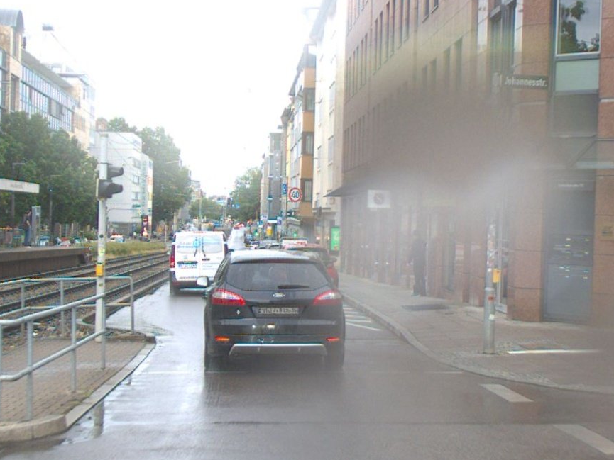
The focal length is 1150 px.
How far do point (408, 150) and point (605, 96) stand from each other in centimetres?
1588

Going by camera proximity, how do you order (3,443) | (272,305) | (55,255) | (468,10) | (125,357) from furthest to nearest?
(55,255), (468,10), (125,357), (272,305), (3,443)

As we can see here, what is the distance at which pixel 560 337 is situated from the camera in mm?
17871

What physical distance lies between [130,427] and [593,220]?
12.6 meters

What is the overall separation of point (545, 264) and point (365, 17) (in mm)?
30412

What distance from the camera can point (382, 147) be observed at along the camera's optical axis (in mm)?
42415

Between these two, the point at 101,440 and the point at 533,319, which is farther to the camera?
the point at 533,319

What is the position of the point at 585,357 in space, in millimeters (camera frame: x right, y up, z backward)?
(3768, -1650, -15413)

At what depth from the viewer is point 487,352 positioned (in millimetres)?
16308

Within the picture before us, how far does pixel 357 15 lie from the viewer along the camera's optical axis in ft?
179

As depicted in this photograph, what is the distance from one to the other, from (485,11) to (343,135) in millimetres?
37481

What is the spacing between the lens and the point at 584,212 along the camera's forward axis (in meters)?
20.6

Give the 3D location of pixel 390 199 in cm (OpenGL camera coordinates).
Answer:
(288, 98, -3914)

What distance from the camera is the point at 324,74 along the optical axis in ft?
234

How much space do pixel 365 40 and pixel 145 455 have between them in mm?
42389

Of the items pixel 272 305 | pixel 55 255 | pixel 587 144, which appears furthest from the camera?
pixel 55 255

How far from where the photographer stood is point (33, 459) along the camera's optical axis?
9.34 meters

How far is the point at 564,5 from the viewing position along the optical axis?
76.3 ft

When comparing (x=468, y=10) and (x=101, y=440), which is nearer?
(x=101, y=440)

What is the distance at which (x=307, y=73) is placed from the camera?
263ft

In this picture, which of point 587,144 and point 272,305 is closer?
point 272,305

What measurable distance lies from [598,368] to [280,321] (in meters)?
4.02

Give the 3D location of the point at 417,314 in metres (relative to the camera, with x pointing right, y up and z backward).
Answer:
(2.19, -1.58, -22.49)
